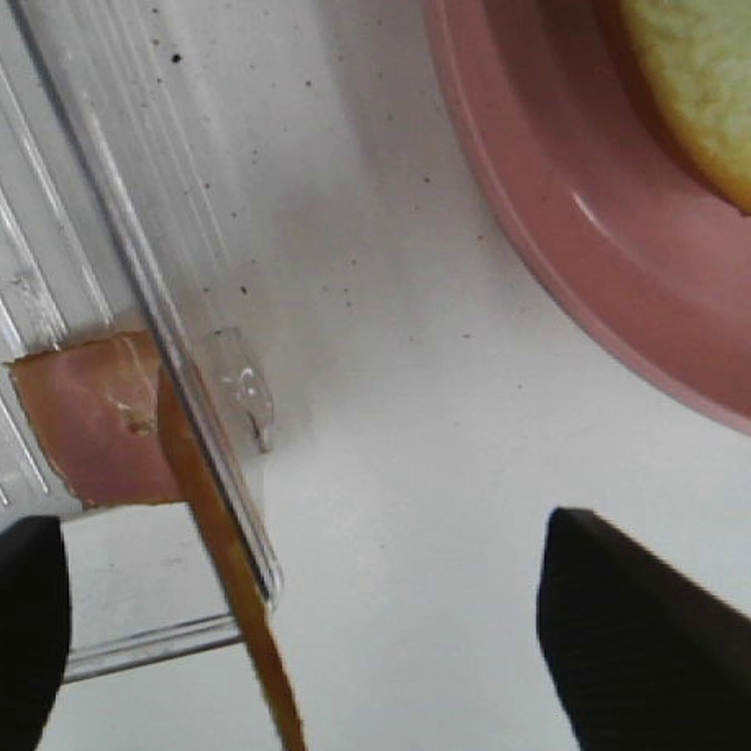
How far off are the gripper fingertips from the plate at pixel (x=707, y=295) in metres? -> 0.104 metres.
